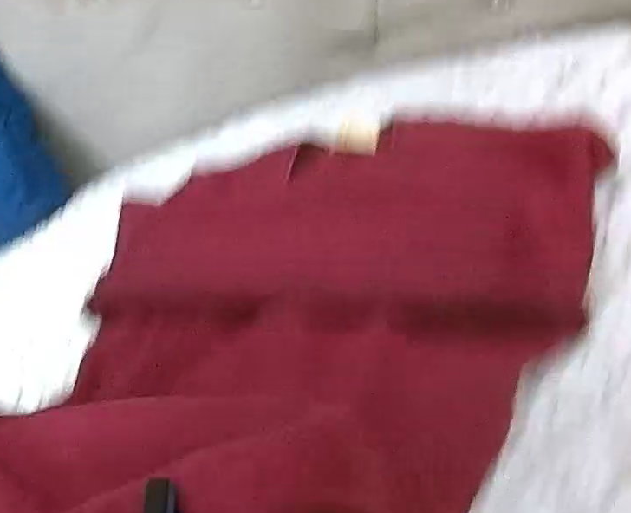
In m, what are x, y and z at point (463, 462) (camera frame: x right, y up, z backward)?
(0.067, -0.083, -0.210)

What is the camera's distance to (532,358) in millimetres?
236

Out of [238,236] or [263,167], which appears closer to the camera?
[238,236]

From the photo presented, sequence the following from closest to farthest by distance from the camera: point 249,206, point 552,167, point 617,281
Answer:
point 617,281 → point 552,167 → point 249,206

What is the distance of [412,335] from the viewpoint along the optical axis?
10.31 inches

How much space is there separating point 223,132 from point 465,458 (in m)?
0.526

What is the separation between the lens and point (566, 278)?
0.782 feet

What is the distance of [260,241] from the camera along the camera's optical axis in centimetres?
34.9

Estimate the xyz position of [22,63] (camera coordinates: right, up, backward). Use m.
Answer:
(-0.438, 0.331, -0.718)

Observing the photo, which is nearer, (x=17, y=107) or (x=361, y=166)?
(x=361, y=166)

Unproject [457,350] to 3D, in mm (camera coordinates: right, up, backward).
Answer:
(69, -42, -247)

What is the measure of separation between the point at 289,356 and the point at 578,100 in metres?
0.300

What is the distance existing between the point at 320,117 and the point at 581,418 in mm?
409

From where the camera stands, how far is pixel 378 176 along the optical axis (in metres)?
0.362

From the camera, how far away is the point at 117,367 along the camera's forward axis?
342 mm

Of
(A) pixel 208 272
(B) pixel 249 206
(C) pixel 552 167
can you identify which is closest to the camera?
(C) pixel 552 167

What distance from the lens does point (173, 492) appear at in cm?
9.8

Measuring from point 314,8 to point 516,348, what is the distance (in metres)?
0.430

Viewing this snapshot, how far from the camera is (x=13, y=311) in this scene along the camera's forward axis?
586mm

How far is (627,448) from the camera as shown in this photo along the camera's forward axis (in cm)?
18.6

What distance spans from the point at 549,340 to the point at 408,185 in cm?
13.6

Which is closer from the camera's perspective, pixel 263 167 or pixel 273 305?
pixel 273 305

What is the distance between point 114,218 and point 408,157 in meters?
0.402
